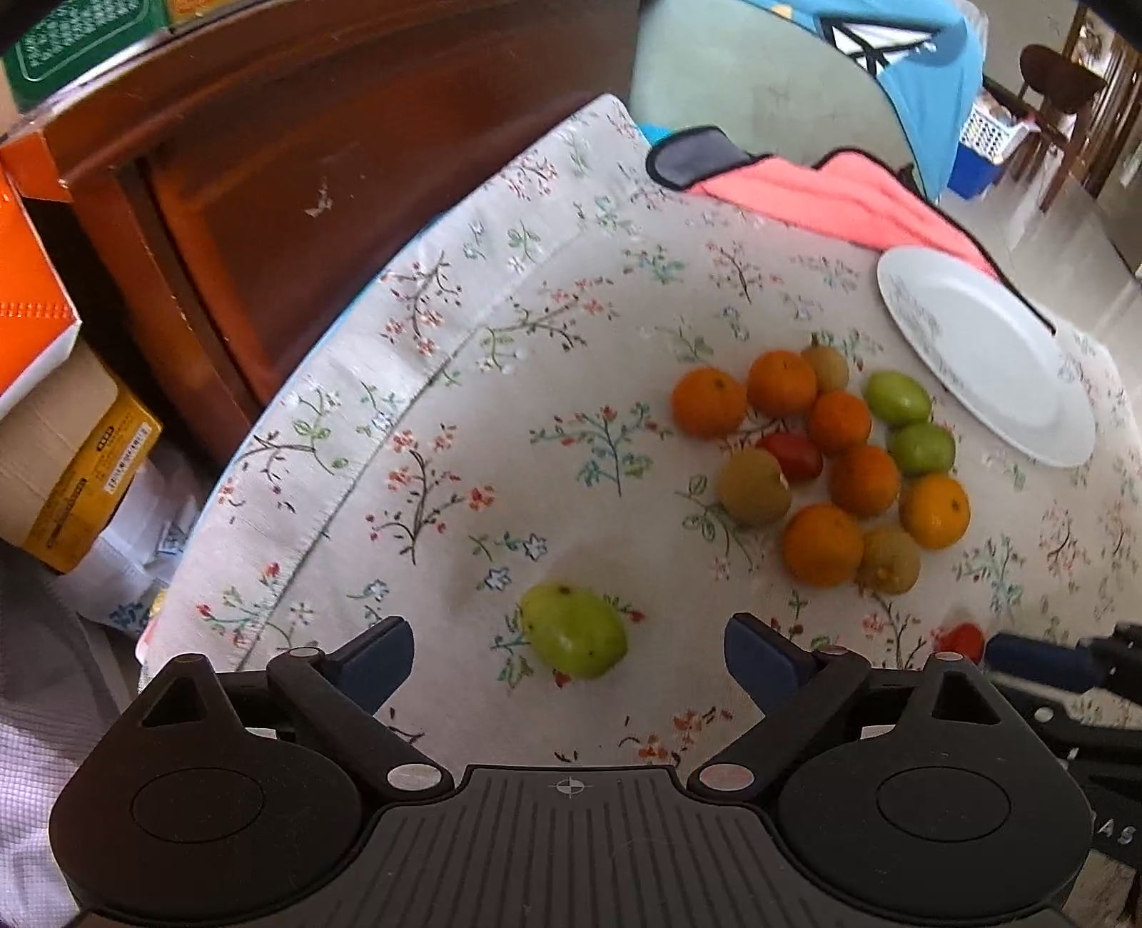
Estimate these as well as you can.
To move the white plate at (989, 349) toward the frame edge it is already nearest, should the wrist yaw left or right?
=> left
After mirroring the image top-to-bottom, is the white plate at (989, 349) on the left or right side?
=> right
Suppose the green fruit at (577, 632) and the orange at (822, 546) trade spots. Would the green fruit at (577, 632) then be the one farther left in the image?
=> no
